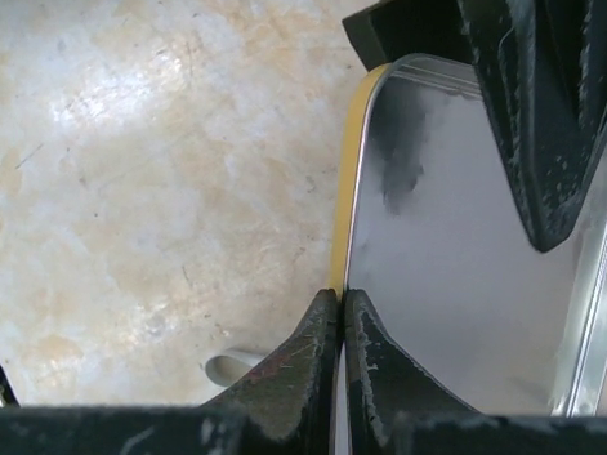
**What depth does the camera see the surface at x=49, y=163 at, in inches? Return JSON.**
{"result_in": 12.7}

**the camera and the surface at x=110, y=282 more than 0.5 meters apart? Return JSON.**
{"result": false}

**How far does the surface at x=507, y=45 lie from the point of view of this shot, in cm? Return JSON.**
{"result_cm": 12.3}

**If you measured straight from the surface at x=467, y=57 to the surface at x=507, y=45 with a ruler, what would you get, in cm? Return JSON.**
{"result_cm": 5.2}

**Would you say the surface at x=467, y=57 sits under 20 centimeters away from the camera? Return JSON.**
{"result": true}

